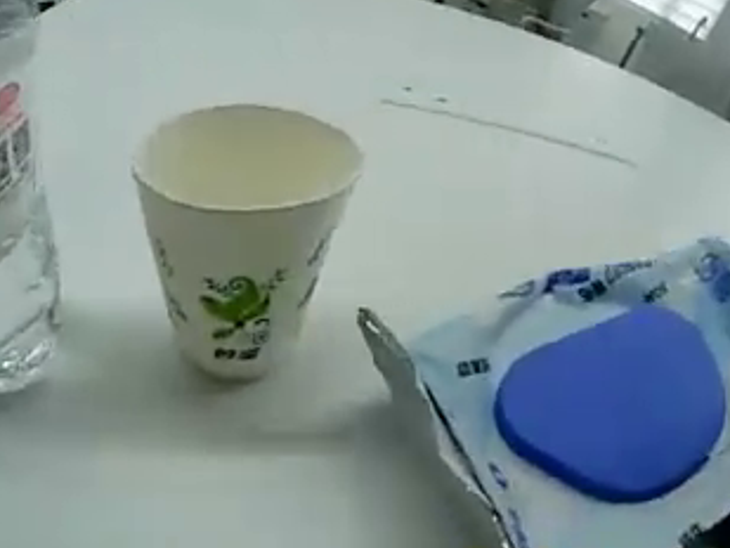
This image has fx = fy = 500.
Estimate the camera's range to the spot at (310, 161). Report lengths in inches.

approx. 7.0 in

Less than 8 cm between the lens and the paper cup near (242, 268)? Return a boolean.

false

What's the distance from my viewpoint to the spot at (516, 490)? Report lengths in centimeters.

approx. 14.8 cm

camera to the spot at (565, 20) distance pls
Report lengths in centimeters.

approx. 284.5 cm

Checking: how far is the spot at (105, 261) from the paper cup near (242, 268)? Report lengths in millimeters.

approx. 118 mm

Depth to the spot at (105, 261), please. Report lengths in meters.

approx. 0.218 m

